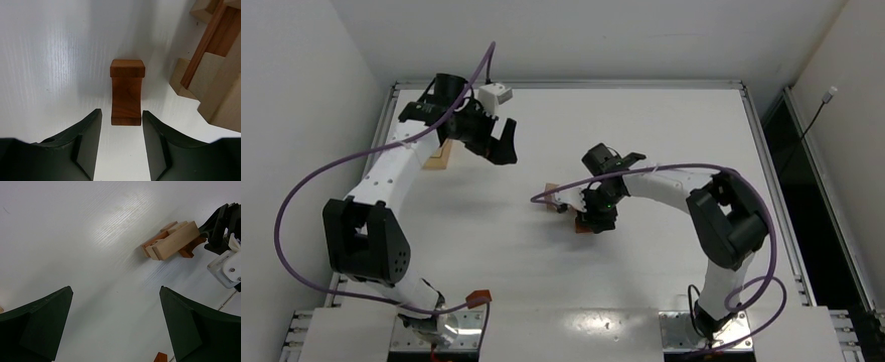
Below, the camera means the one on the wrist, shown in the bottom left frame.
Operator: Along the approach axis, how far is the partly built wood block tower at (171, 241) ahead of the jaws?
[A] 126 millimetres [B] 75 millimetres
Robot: [A] 126 millimetres
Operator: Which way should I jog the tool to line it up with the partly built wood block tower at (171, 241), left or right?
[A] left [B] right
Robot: [B] right
